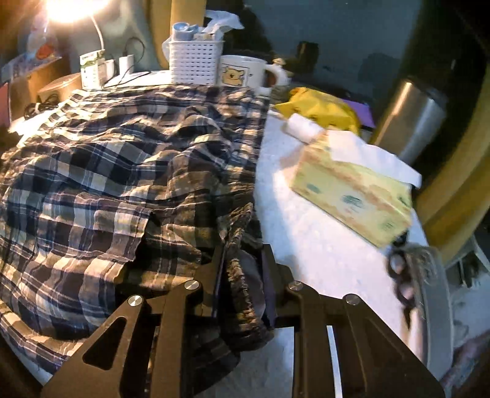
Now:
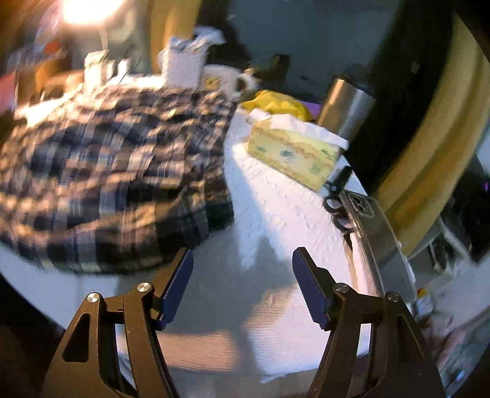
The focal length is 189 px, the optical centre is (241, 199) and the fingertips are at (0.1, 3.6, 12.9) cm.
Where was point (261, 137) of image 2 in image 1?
[315, 172]
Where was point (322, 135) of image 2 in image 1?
[396, 170]
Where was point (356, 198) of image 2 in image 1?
[423, 256]
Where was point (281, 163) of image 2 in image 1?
[340, 210]
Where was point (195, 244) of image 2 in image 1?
[222, 376]
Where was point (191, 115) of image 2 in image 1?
[206, 127]
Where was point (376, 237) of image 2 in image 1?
[436, 311]
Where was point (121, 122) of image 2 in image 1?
[105, 145]
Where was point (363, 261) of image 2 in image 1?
[419, 347]
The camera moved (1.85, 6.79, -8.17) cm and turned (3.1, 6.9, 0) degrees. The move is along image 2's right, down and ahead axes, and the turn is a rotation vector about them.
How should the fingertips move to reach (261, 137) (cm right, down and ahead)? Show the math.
Match in image 1: (315, 172)
Lens distortion: small
With the camera's turn undone = (315, 172) rotated by (-3.1, -6.9, 0) degrees = (289, 183)
Parallax in y = 183 - 137 = 46 px
Pixels from centre = 183 - 199 = -16 px
Depth = (focal length * move down - pixels from centre * move ahead) / parallax = (189 * 6.79 - (-16) * (-8.17)) / 46 = (1283.31 - 130.72) / 46 = 1152.59 / 46 = 25.1 cm
Right of the camera ~ 2.7 cm
Down from the camera ~ -8.5 cm
Offset = (right, down, depth) - fingertips = (2.7, -8.5, 25.1) - (0.1, 3.6, 12.9) = (2.6, -12.1, 12.2) cm
Between the fingers? no
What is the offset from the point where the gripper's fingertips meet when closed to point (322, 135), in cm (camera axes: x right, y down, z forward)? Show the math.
Match in image 1: (396, 170)
Lens distortion: significant, but it mostly cancels in the depth
With the camera's turn undone = (396, 170) rotated by (-3.1, -6.9, 0) degrees = (360, 182)
Parallax in y = 182 - 135 = 47 px
Pixels from centre = 182 - 199 = -17 px
Depth = (focal length * move down - pixels from centre * move ahead) / parallax = (189 * 6.79 - (-17) * (-8.17)) / 47 = (1283.31 - 138.89) / 47 = 1144.42 / 47 = 24.3 cm
Right of the camera ~ 11.6 cm
Down from the camera ~ -9.3 cm
Offset = (right, down, depth) - fingertips = (11.6, -9.3, 24.3) - (0.1, 3.6, 12.9) = (11.5, -12.9, 11.4) cm
Between the fingers? no
